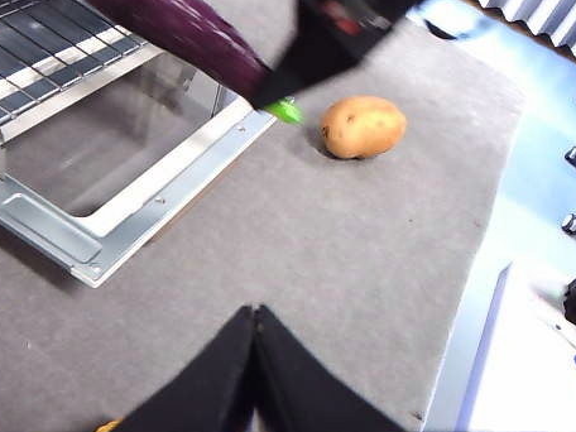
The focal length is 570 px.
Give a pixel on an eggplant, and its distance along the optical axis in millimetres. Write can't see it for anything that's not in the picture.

(172, 17), 344 mm

